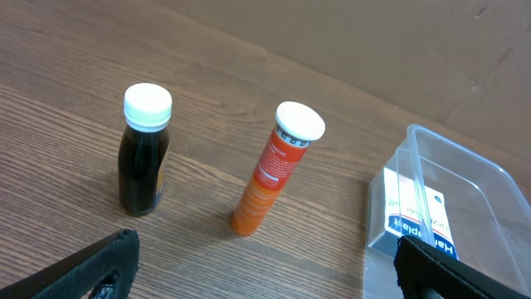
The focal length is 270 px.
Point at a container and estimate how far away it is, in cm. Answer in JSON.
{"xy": [487, 208], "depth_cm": 30.7}
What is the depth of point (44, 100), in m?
0.285
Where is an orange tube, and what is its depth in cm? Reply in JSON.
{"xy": [294, 134], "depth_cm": 16.1}
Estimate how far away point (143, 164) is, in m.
0.190
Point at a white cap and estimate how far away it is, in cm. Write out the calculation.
Position in the image: (146, 98)
Endpoints: (124, 107), (171, 107)
Apparent span = 171 - 124 = 47 px
Real span: about 2.8 cm
Distance = focal length * real span / apparent span = 270 * 2.8 / 47 = 16.1 cm
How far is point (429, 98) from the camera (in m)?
0.591
